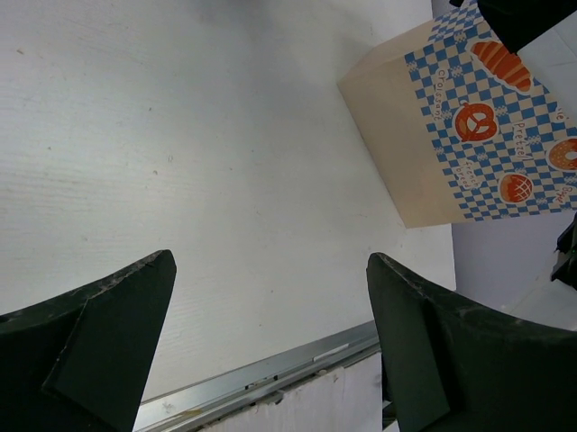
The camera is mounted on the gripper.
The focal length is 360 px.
I need to know which of the surface at [481, 234] and the surface at [41, 169] is farther from the camera.
(A) the surface at [481, 234]
(B) the surface at [41, 169]
(A)
I need to know which of the surface at [382, 416] and the surface at [277, 27] is farther from the camera.
(A) the surface at [382, 416]
(B) the surface at [277, 27]
(A)
I need to know which of the surface at [205, 260] and the surface at [325, 18] is farther from the camera.
(A) the surface at [325, 18]
(B) the surface at [205, 260]
(A)
how far is it the surface at [205, 260] to the surface at [409, 339]
(A) 1.3 in
(B) 5.1 in
(C) 2.5 in
(D) 10.2 in
(D)
